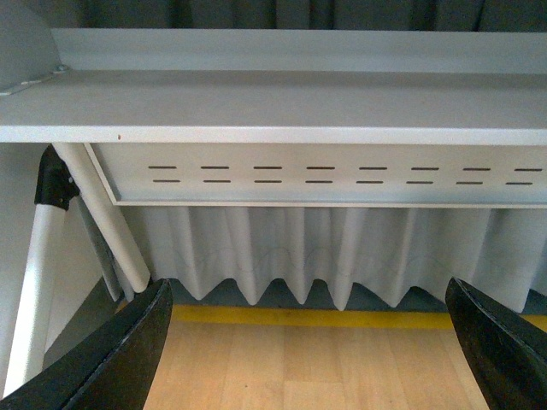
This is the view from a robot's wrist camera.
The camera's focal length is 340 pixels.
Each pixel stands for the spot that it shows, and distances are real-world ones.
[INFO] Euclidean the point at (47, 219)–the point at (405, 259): 64.6 centimetres.
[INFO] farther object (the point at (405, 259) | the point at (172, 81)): The point at (405, 259).
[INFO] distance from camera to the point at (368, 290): 83.2 centimetres.
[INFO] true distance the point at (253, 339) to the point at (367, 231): 34.3 centimetres.
